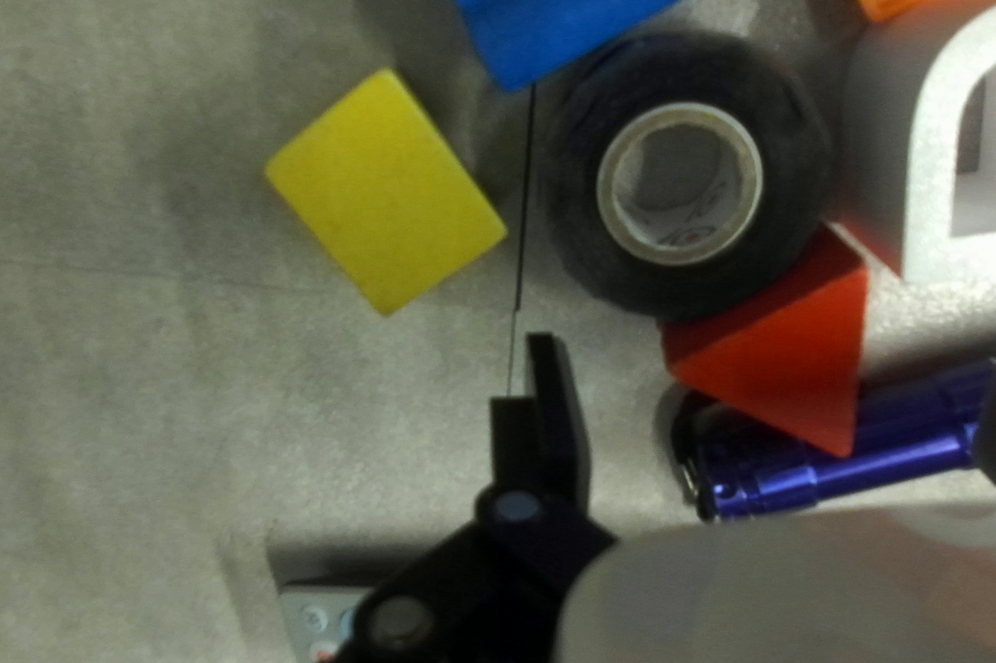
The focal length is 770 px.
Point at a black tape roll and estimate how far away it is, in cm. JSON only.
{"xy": [795, 171], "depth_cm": 14.3}
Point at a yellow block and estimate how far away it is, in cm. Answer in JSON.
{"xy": [386, 195], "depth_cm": 15.1}
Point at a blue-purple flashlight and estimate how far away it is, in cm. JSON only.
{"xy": [888, 442], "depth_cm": 17.8}
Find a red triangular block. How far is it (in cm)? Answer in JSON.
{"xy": [790, 348], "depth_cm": 14.9}
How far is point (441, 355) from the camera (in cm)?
20.1
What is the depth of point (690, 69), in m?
0.137
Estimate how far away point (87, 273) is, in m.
0.200
